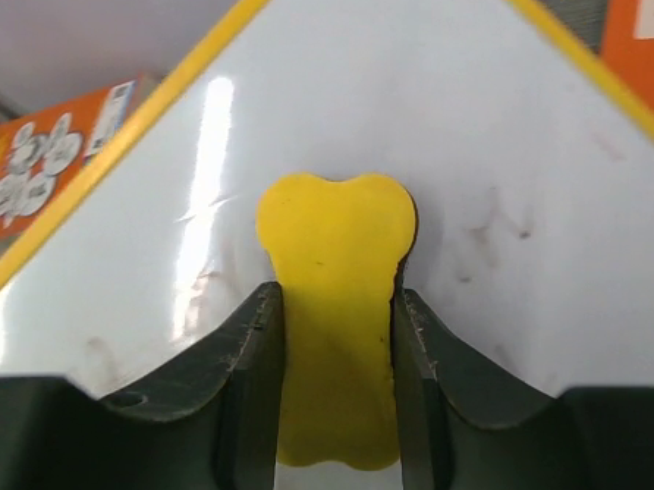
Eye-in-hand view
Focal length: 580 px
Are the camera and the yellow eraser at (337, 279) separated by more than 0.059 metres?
Yes.
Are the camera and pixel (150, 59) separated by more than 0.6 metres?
No.
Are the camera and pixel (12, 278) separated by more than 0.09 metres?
Yes.
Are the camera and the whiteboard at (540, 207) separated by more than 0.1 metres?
Yes.
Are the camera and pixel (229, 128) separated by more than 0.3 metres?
No.
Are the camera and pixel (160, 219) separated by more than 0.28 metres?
No.
